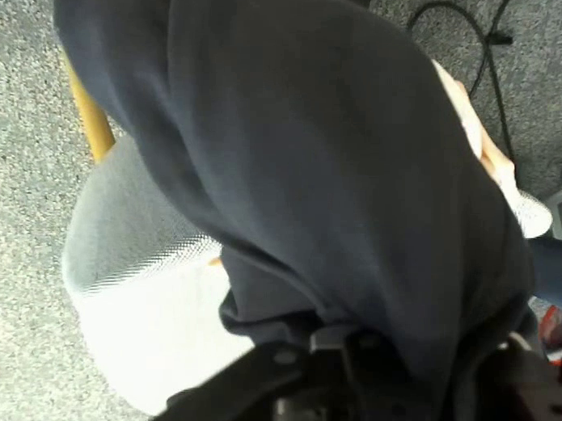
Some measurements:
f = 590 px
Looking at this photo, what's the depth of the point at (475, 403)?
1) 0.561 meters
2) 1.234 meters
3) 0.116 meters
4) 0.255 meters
3
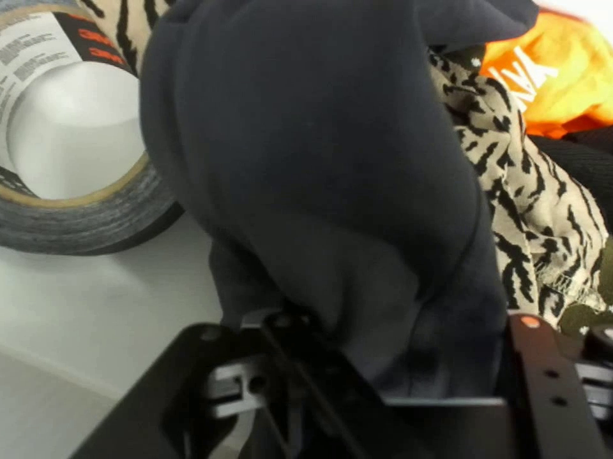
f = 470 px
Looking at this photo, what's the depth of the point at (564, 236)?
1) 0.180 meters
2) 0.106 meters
1
